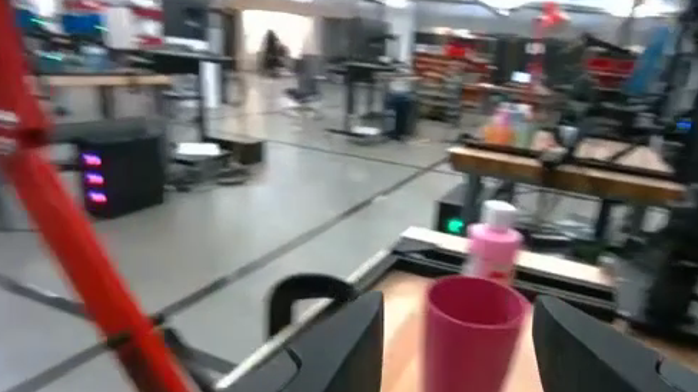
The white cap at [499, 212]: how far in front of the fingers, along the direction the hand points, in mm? About 333 millimeters.
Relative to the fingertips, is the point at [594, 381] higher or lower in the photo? Lower.
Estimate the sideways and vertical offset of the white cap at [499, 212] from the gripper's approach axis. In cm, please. 6.6 centimeters to the right and 6.9 centimeters down.
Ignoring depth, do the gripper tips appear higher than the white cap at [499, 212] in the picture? No.
